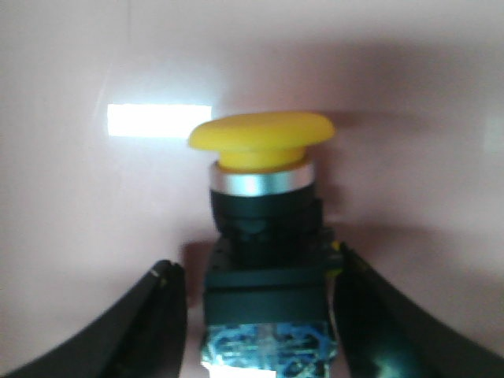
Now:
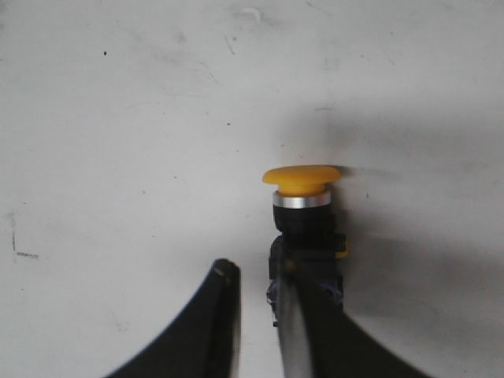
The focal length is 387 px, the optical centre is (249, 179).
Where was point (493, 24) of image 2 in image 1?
out of view
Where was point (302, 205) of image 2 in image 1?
moved
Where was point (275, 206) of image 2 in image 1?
moved
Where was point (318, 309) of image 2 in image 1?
on the gripper
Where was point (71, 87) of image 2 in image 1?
out of view
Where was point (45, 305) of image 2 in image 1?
out of view
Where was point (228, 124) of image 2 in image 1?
out of view
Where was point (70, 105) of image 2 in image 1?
out of view
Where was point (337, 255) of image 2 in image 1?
moved
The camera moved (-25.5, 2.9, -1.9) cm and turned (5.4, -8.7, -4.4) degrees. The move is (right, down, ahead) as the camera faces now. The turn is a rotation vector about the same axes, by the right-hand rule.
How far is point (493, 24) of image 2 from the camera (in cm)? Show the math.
Same point in image 1: out of view, so can't triangulate
Estimated depth ~ 18.2 cm
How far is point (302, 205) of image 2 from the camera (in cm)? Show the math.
Same point in image 1: it moved, so can't triangulate
Estimated depth ~ 18.0 cm
